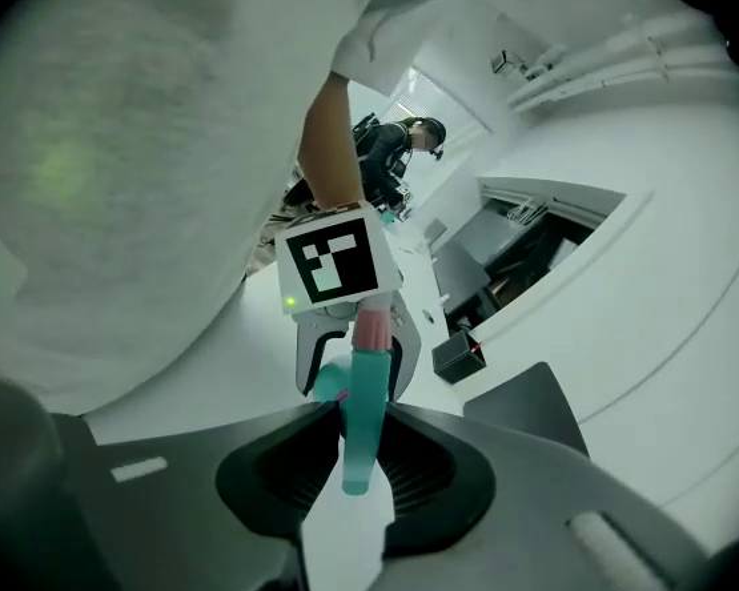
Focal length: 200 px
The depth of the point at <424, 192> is 2.33m.
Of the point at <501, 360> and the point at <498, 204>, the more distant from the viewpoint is the point at <498, 204>.
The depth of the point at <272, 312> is 0.31m.
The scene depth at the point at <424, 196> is 2.35m.
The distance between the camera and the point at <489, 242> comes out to 1.65m.
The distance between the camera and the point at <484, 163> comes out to 1.90m.
